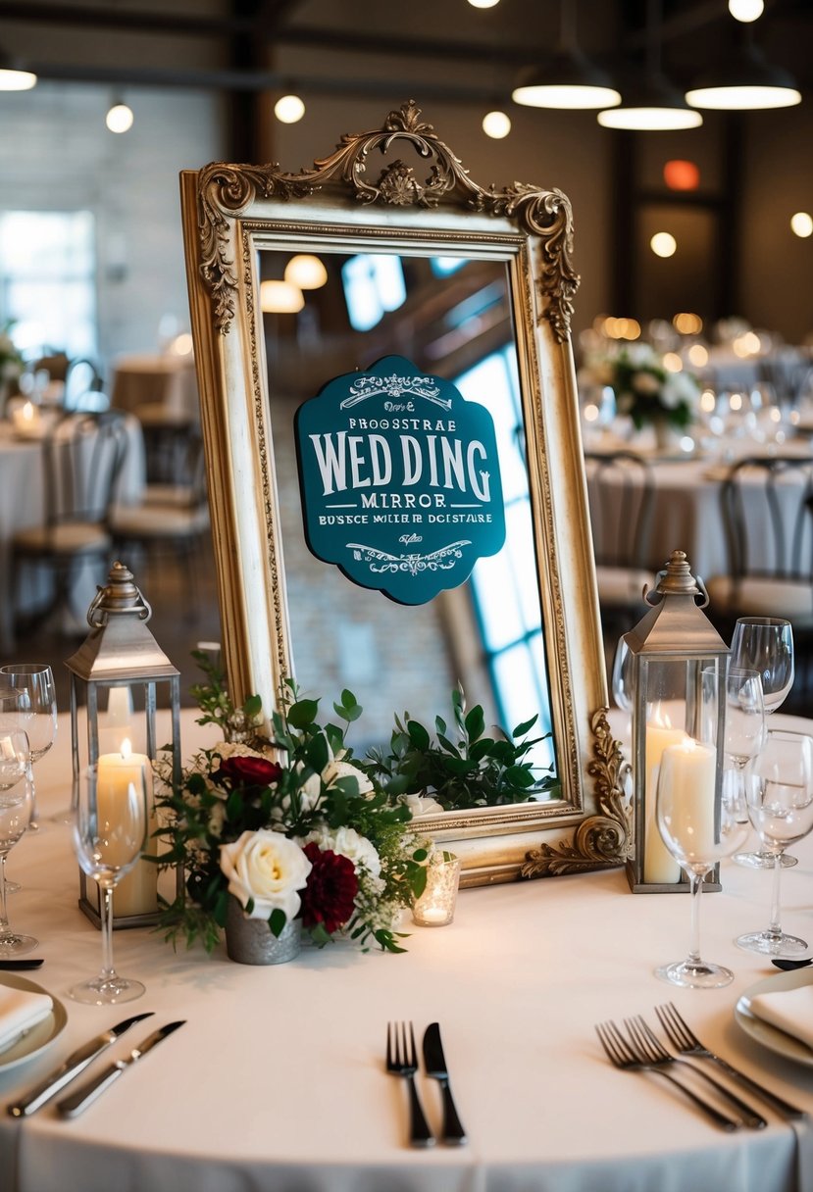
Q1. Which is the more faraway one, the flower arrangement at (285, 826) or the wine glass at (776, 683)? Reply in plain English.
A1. the wine glass

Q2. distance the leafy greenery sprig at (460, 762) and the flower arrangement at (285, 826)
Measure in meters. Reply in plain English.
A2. About 0.23 m, straight-line.

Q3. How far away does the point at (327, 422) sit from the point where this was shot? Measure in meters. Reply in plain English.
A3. It's about 1.68 m away.

